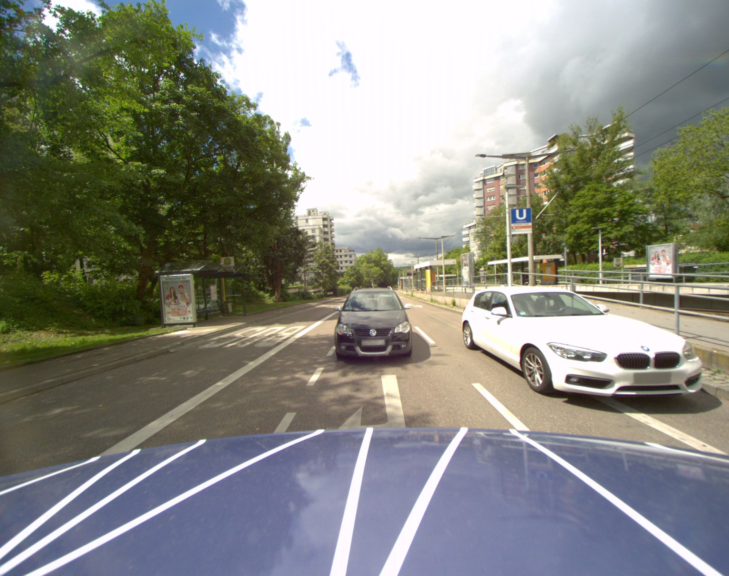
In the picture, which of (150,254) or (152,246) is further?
(150,254)

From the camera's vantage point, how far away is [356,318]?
6.18 metres

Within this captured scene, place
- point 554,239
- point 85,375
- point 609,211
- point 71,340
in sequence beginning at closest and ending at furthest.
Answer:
point 85,375 < point 71,340 < point 609,211 < point 554,239

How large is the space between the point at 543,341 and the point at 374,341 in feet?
9.13

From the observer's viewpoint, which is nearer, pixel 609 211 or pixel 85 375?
pixel 85 375

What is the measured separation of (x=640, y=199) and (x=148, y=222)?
5360cm

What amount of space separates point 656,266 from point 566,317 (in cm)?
1690

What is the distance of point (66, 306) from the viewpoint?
1315cm

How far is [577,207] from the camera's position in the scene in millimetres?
40858

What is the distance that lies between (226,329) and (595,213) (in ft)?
154

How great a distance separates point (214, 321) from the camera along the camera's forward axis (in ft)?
49.9

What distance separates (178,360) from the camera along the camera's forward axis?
23.2 feet

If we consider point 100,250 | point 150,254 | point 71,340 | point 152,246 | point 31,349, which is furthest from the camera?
point 150,254

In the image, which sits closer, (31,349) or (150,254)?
(31,349)

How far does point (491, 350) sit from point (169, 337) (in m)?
10.6

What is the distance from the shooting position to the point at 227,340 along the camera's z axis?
32.2 feet

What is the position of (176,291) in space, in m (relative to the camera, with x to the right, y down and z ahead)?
(-7.65, 0.16, 11.56)

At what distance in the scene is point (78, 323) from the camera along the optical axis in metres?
12.2

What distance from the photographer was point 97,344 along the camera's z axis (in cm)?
933

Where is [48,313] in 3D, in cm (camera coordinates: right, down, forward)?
(-1315, 109, 1193)

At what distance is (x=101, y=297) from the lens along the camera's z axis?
542 inches

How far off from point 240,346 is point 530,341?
7.81 meters

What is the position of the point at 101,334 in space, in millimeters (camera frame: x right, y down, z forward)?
(-10886, 1957, 11829)
